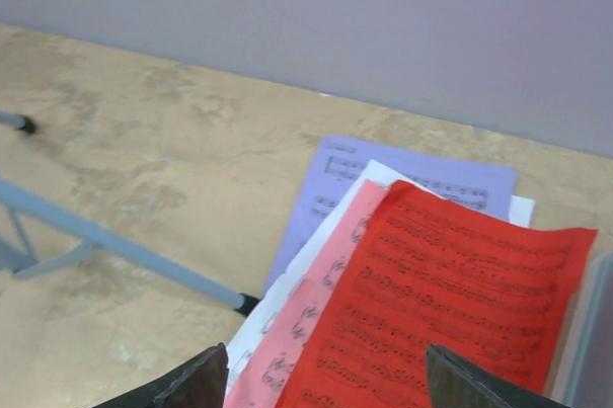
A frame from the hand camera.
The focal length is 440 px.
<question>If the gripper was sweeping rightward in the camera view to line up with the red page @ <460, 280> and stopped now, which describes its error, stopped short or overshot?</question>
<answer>Stopped short</answer>
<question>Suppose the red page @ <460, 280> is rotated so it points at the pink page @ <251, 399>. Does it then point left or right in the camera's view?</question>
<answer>Left</answer>
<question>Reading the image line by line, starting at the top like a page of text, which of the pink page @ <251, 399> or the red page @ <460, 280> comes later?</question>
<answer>The pink page</answer>
